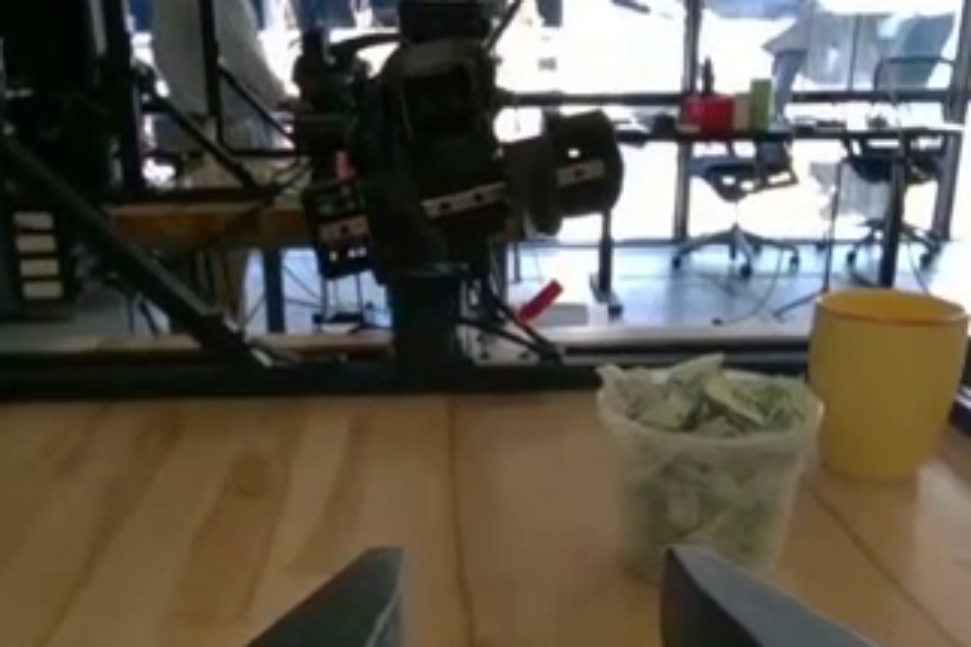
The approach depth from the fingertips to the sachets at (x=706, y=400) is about 35 cm.
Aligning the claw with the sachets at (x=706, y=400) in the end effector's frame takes 10 cm to the right and 9 cm down.
